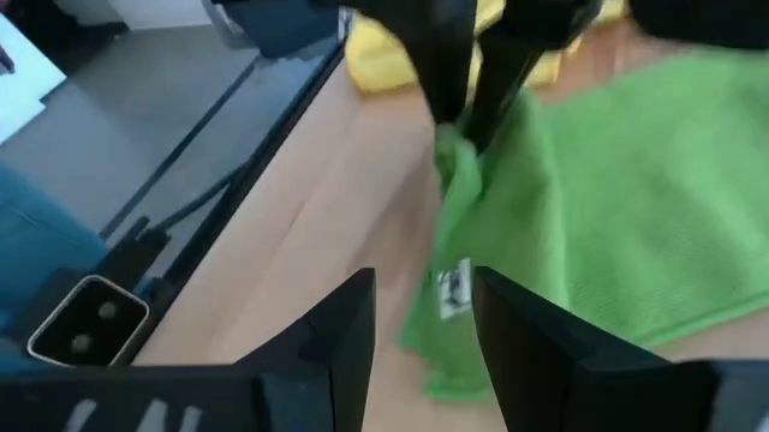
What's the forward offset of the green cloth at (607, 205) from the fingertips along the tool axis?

The green cloth at (607, 205): 99mm.

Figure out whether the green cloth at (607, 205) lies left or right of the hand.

Right!

